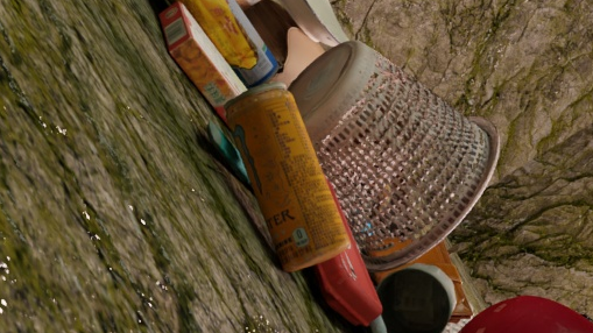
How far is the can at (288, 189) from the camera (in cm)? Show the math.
Endpoints: (253, 88), (318, 263)
Actual span ≈ 15.1 cm
Apparent span = √((318 - 253)² + (263 - 88)²) = 187 px
Focal length ≈ 1070 px
Depth = focal length · actual span / apparent span = 1070 · 15.1 / 187 = 86.4 cm
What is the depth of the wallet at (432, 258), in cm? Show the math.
Endpoints: (436, 244), (470, 317)
Actual span ≈ 9.8 cm
Apparent span = √((470 - 436)² + (317 - 244)²) = 81 px
Depth = focal length · actual span / apparent span = 1070 · 9.8 / 81 = 129.5 cm
